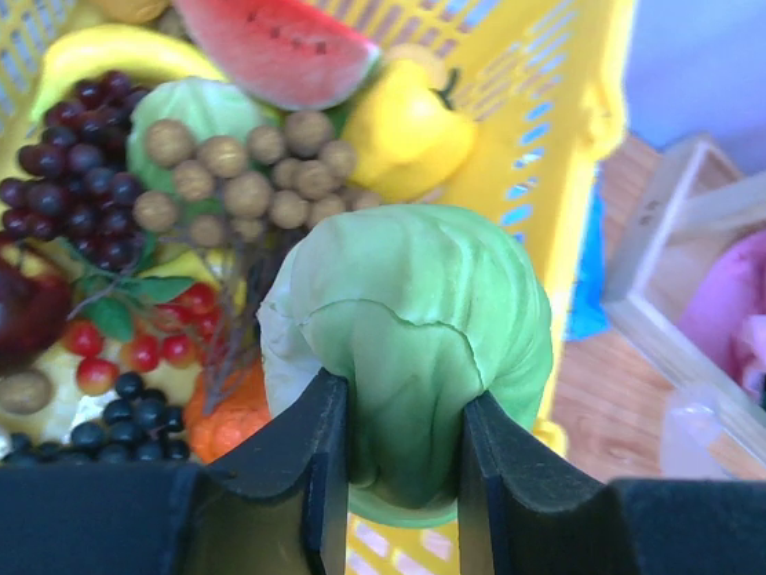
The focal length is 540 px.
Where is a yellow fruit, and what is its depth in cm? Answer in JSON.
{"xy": [401, 131], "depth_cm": 31.2}
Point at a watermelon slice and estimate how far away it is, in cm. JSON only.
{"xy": [270, 36], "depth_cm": 33.5}
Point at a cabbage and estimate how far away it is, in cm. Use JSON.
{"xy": [409, 337], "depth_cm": 11.4}
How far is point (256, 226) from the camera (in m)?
0.308
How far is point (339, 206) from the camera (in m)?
0.312
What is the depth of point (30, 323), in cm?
28.9
